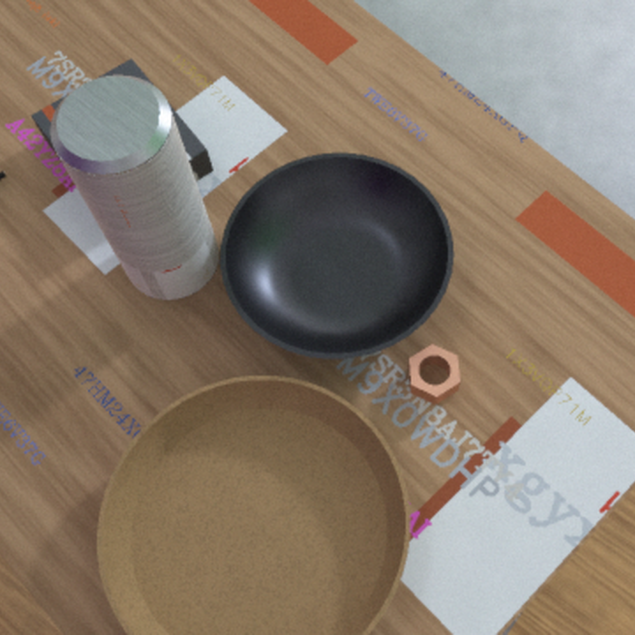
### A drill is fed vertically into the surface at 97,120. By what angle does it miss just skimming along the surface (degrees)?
90

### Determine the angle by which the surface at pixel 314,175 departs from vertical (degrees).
34

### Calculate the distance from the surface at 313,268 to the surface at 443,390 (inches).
4.1

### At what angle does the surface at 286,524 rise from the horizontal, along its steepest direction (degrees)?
0

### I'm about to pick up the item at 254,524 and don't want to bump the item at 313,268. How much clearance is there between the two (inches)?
0.5

